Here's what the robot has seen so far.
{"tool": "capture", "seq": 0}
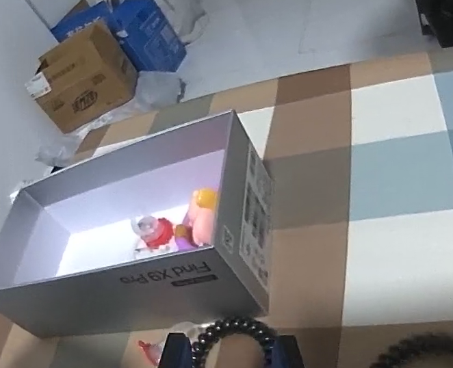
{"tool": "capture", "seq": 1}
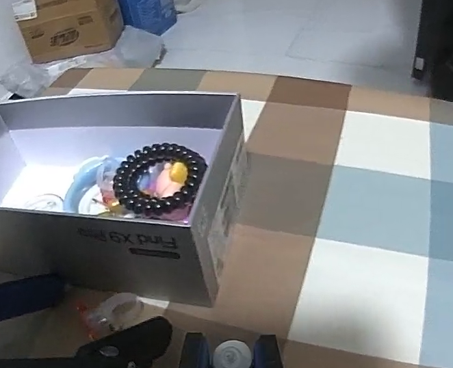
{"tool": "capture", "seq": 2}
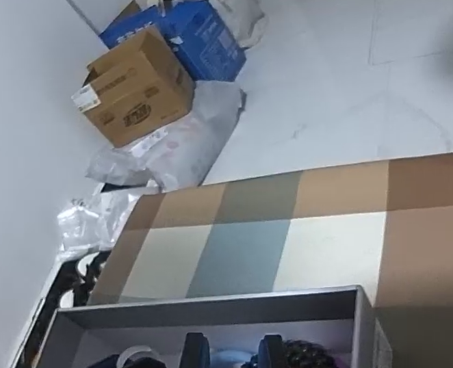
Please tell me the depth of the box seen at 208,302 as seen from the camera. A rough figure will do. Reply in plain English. Somewhere near 18cm.
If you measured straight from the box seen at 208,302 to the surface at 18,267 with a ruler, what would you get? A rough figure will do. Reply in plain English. Best guess: 97cm.
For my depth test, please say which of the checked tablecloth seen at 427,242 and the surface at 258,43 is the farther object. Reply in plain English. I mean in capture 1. The surface at 258,43 is deeper.
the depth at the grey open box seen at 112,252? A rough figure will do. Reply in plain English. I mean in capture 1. Around 19cm.
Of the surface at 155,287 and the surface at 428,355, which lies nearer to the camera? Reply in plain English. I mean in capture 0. The surface at 428,355, by the look of it.
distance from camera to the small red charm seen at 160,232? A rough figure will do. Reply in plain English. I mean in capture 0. I'd estimate 27cm.
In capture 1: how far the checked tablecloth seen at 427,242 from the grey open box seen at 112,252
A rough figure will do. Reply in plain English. Looks like 17cm.
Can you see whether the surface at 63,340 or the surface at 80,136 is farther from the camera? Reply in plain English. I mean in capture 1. The surface at 80,136, by depth.
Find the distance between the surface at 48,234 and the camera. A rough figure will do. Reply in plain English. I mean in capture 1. Estimated at 19cm.
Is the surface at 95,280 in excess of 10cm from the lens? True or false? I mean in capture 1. true
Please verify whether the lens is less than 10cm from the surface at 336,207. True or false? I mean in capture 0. false
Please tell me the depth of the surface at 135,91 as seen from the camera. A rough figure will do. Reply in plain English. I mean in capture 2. Maybe 107cm.
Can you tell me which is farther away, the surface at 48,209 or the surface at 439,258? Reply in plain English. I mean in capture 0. I think the surface at 48,209.
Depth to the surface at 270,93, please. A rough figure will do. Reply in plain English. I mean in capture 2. I'd estimate 123cm.
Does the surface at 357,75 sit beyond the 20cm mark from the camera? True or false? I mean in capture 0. true
